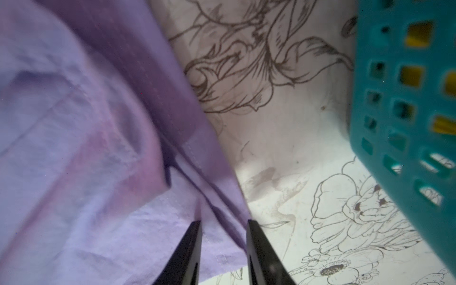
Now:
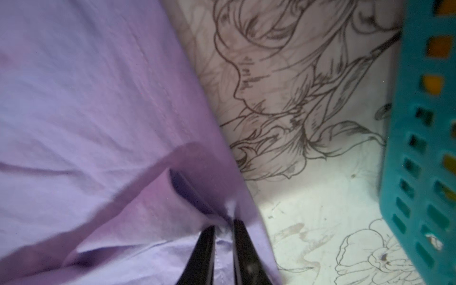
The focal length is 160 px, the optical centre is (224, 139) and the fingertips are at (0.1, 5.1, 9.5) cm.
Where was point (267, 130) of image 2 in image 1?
[227, 46]
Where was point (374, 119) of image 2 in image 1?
[341, 36]
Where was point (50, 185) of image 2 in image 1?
out of view
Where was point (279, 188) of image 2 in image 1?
[246, 124]
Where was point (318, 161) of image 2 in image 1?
[285, 89]
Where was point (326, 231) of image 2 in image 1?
[299, 177]
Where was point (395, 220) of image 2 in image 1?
[363, 144]
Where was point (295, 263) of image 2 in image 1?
[269, 217]
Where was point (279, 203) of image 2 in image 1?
[248, 143]
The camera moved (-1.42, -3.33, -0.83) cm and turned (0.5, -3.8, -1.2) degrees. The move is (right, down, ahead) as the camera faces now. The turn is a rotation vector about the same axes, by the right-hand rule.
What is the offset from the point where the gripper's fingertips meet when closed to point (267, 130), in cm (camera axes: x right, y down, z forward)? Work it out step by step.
In image 1: (227, 46)
Lens distortion: small
Corrected for the turn = (227, 46) rotated by (-0.5, 3.8, 1.2) degrees = (240, 48)
Disparity in y = 48 - 130 = -82 px
Pixels from centre = 48 - 139 = -91 px
Depth = (focal length × move down - pixels from centre × move ahead) / disparity = (160 × (-3.33) - (-91) × (-0.83)) / (-82) = (-532.8 - 75.53) / (-82) = -608.33 / (-82) = 7.4 cm
Right of the camera = (x - centre x) × depth / focal length = (267 - 224) × 7.4 / 160 = 2.0 cm
Down from the camera = (y - centre y) × depth / focal length = (130 - 139) × 7.4 / 160 = -0.4 cm
Offset = (right, down, depth) - fingertips = (2.0, -0.4, 7.4) - (0.1, 5.1, 9.5) = (1.9, -5.5, -2.1) cm
Between the fingers? no
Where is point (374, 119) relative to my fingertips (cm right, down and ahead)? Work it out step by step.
In image 1: (341, 36)
Lens distortion: small
Corrected for the turn = (341, 36) rotated by (-0.5, 3.8, 1.2) degrees = (360, 35)
Disparity in y = 35 - 119 = -84 px
Pixels from centre = 35 - 139 = -104 px
Depth = (focal length × move down - pixels from centre × move ahead) / disparity = (160 × (-3.33) - (-104) × (-0.83)) / (-84) = (-532.8 - 86.32) / (-84) = -619.12 / (-84) = 7.4 cm
Right of the camera = (x - centre x) × depth / focal length = (374 - 224) × 7.4 / 160 = 6.9 cm
Down from the camera = (y - centre y) × depth / focal length = (119 - 139) × 7.4 / 160 = -0.9 cm
Offset = (right, down, depth) - fingertips = (6.9, -0.9, 7.4) - (0.1, 5.1, 9.5) = (6.8, -6.0, -2.1) cm
Between the fingers? no
